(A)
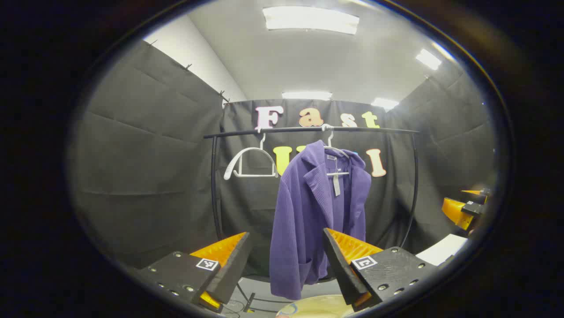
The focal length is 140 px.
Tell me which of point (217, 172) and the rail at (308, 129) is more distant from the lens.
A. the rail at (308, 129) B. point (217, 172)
B. point (217, 172)

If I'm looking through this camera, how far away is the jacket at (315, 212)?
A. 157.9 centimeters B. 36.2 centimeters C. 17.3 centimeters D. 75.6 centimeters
B. 36.2 centimeters

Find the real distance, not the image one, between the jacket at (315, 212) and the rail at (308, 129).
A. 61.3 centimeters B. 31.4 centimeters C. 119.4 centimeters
B. 31.4 centimeters

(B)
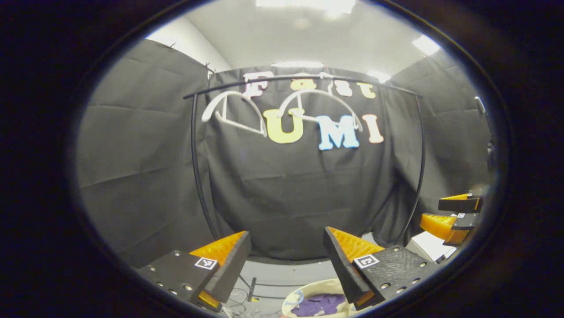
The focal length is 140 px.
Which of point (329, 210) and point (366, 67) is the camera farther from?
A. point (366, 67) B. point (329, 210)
A. point (366, 67)

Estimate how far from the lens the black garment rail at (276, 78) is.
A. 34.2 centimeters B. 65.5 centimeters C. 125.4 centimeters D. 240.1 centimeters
A. 34.2 centimeters

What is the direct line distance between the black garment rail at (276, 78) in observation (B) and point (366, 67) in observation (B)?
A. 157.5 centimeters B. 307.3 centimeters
B. 307.3 centimeters

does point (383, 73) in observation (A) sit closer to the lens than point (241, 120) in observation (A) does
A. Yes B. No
B. No

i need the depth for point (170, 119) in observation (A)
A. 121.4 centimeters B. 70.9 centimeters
B. 70.9 centimeters

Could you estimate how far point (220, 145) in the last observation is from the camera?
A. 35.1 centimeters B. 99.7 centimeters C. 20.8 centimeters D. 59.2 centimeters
B. 99.7 centimeters

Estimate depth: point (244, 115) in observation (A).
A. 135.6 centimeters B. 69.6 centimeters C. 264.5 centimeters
A. 135.6 centimeters

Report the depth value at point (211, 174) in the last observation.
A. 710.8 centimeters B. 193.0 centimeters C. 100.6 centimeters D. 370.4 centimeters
C. 100.6 centimeters

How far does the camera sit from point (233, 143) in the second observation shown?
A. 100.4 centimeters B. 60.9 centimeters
A. 100.4 centimeters

